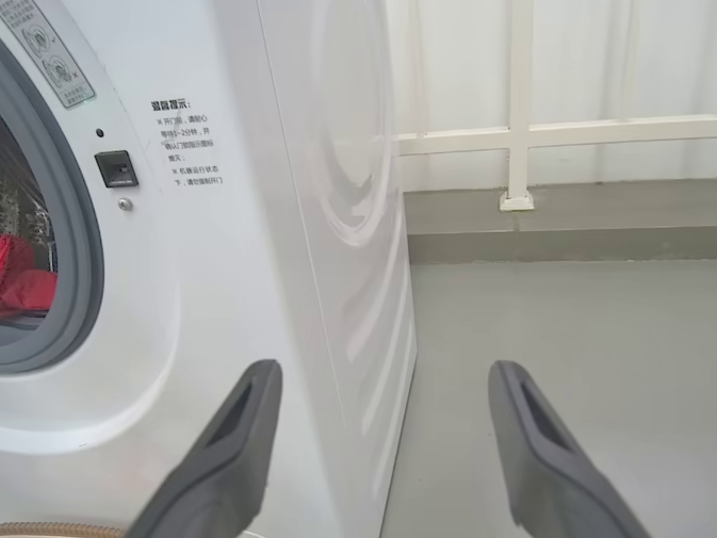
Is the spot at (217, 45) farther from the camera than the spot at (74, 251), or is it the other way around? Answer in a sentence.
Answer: My answer is the spot at (74, 251).
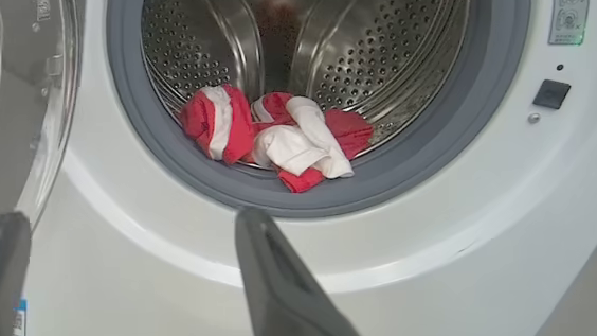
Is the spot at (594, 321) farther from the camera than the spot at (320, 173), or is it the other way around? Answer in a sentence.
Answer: My answer is the spot at (594, 321).
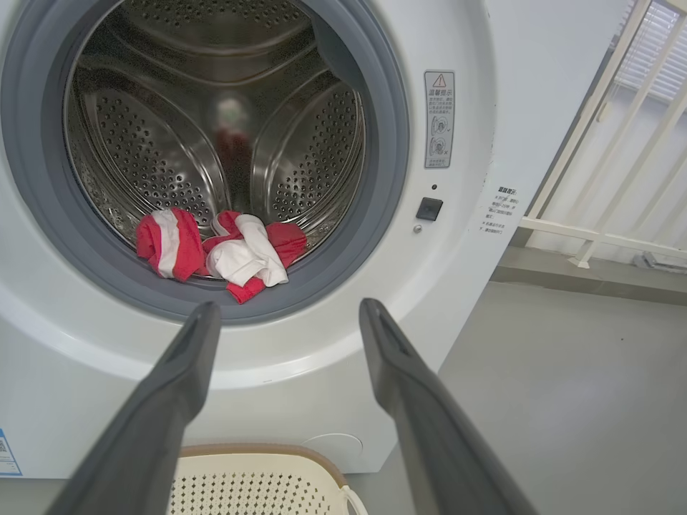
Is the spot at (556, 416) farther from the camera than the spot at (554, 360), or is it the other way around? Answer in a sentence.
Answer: My answer is the spot at (554, 360).
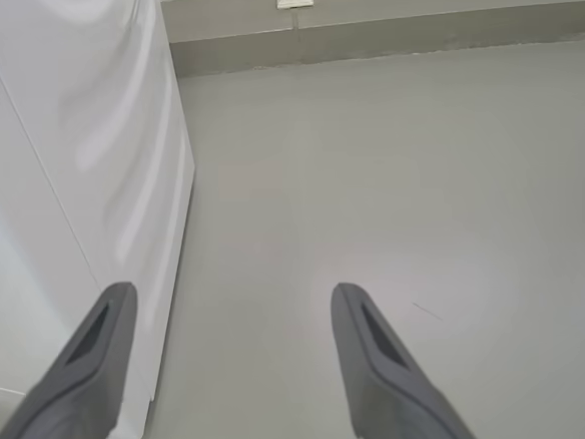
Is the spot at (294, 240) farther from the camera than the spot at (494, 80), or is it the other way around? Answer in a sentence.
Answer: My answer is the spot at (494, 80).
